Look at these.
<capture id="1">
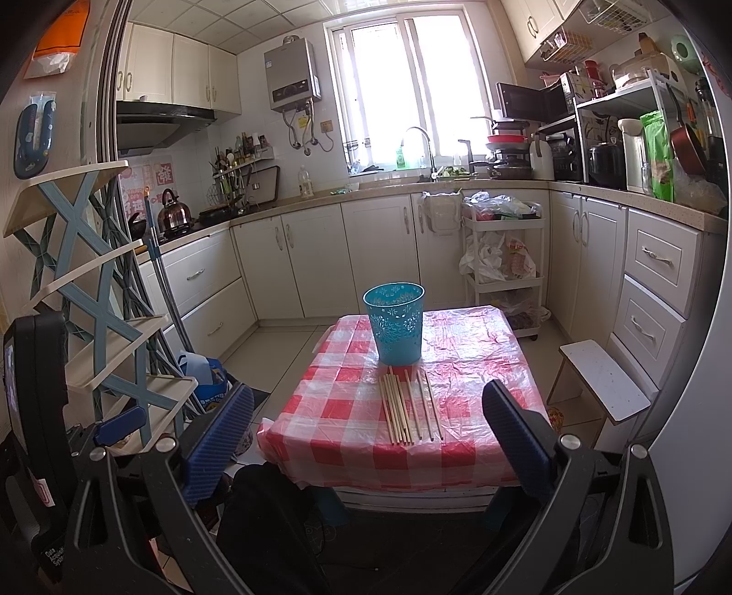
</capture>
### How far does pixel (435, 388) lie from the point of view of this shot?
21.3 inches.

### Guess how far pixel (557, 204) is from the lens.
42.8 inches.

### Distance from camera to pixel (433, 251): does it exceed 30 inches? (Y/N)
Y.

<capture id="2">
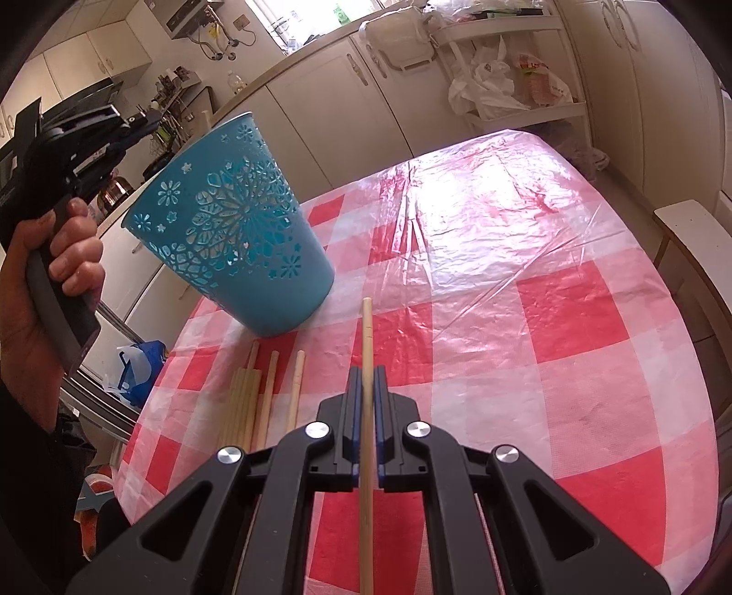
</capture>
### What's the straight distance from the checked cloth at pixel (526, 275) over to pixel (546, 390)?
3.0 inches.

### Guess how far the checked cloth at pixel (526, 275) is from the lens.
6.0 inches.

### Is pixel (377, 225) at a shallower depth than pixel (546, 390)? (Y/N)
N.

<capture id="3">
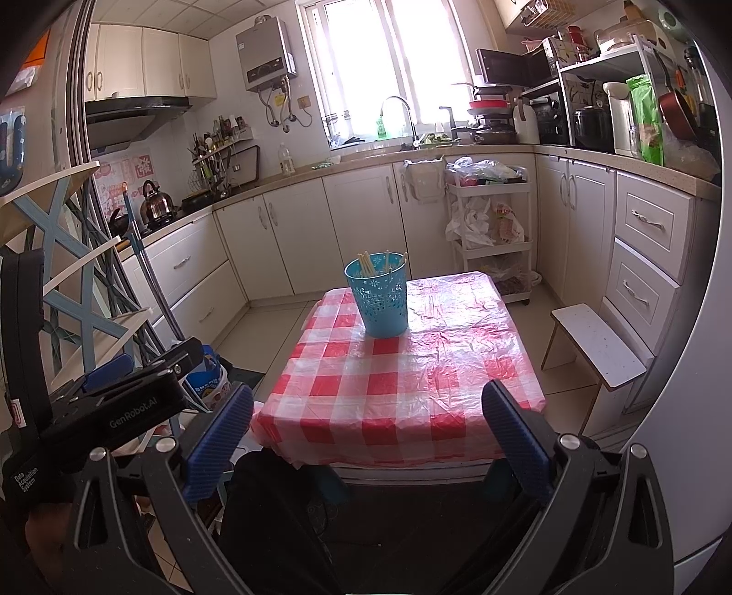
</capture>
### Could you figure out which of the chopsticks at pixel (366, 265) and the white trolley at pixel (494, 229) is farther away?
The white trolley.

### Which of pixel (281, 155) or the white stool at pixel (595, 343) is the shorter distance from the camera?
The white stool at pixel (595, 343).

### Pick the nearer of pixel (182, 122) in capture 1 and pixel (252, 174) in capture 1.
Pixel (182, 122) in capture 1.

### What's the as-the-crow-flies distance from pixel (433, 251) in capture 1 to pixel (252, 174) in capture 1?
59.3 inches.

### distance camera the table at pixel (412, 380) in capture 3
19.9 inches.

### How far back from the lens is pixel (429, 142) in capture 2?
35.2 inches.

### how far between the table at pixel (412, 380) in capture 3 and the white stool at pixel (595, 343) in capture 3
24.4 inches.

